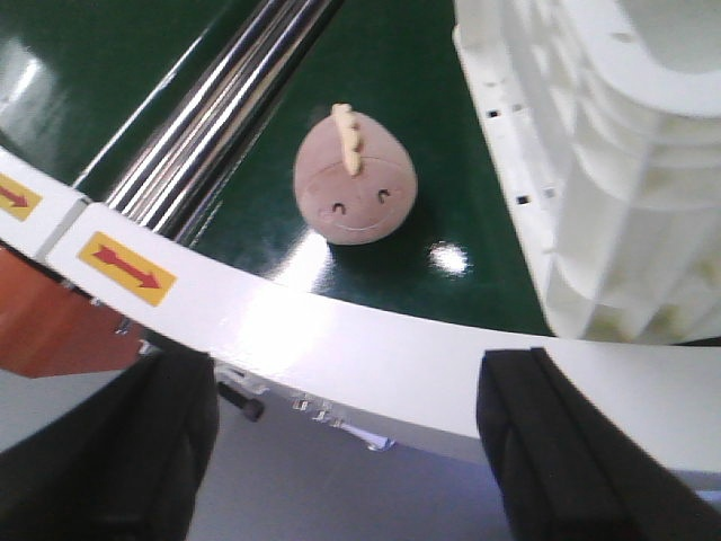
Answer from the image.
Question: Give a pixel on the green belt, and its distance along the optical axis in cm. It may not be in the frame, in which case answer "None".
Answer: (x=371, y=44), 49 centimeters

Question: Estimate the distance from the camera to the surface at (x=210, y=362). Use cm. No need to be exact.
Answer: 11

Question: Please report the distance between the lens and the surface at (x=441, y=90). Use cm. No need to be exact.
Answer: 45

